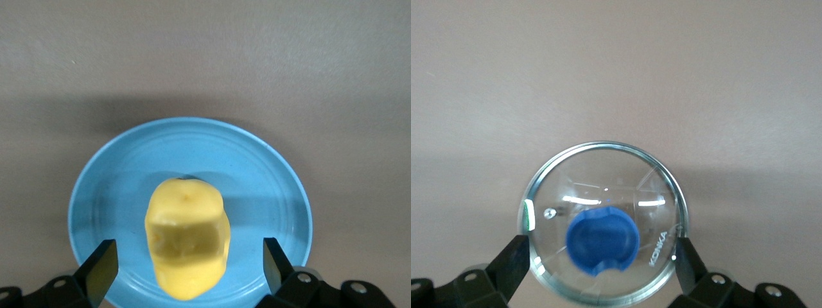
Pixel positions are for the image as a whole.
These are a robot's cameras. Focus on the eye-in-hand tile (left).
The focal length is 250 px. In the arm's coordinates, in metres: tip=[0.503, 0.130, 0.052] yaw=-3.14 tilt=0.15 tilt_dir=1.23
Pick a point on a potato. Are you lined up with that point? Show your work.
Potato: pixel (187, 236)
Going straight down, the gripper lands at: (193, 232)
Gap right in the image ≈ -0.004 m
Gap up in the image ≈ -0.004 m
Image right, in the arm's axes = (cos(yaw), sin(yaw)) = (cos(-3.14), sin(-3.14)) = (-1.000, -0.002)
Image up, in the arm's axes = (-sin(yaw), cos(yaw)) = (0.002, -1.000)
Move = gap right × image right + gap up × image up = -0.004 × (-1.000, -0.002) + (-0.004) × (0.002, -1.000) = (0.004, 0.004) m
New position = tip + move = (0.503, 0.130) + (0.004, 0.004) = (0.507, 0.134) m
Distance to move = √(0.004² + 0.004²) = 0.006 m
Lined up (within 0.02 m)? 0.006 < 0.02, so yes
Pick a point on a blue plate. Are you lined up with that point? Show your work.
Blue plate: pixel (256, 174)
Going straight down, the gripper lands at: (193, 232)
Gap right in the image ≈ 0.051 m
Gap up in the image ≈ 0.030 m
Image right, in the arm's axes = (cos(yaw), sin(yaw)) = (cos(-3.14), sin(-3.14)) = (-1.000, -0.002)
Image up, in the arm's axes = (-sin(yaw), cos(yaw)) = (0.002, -1.000)
Move = gap right × image right + gap up × image up = 0.051 × (-1.000, -0.002) + 0.030 × (0.002, -1.000) = (-0.051, -0.030) m
New position = tip + move = (0.503, 0.130) + (-0.051, -0.030) = (0.452, 0.100) m
Distance to move = √((-0.051)² + (-0.030)²) = 0.059 m
Lined up (within 0.02 m)? 0.059 ≥ 0.02, so no
